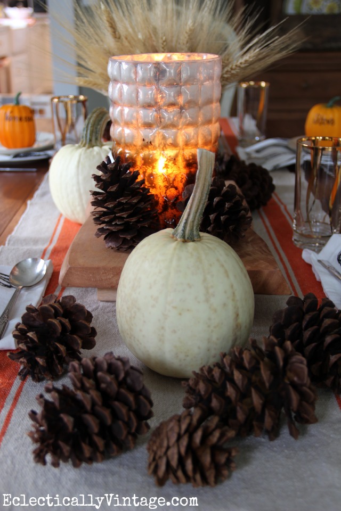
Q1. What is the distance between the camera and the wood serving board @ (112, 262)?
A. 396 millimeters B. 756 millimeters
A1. B.

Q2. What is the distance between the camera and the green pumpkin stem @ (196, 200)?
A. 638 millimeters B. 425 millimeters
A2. A.

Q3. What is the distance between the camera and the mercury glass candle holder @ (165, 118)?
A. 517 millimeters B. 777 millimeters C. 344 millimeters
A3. B.

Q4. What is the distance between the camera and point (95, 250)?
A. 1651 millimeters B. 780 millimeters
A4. B.

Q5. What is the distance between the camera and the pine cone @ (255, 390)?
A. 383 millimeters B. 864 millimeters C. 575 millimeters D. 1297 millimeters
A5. C.

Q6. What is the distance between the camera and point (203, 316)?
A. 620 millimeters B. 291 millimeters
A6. A.

